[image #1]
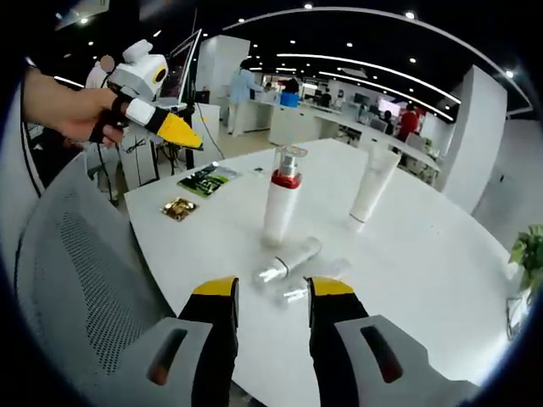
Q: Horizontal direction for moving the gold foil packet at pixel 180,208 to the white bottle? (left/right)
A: Right.
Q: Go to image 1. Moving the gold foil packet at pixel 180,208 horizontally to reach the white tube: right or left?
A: Right.
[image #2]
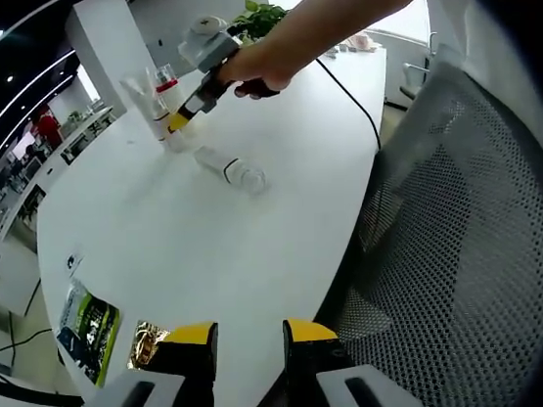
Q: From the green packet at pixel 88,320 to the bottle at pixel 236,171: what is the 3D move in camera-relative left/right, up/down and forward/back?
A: 20.3 centimeters to the right, 19.4 centimeters up and 4.6 centimeters forward.
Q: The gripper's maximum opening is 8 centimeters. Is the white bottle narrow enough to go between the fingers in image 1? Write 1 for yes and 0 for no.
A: 1
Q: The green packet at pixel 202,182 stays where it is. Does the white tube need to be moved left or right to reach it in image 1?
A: Left.
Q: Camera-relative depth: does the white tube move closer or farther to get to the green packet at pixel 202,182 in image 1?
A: Farther.
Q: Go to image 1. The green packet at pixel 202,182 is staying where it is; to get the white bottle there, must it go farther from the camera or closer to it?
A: Farther.
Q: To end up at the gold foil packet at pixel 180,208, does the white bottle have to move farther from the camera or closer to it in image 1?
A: Farther.
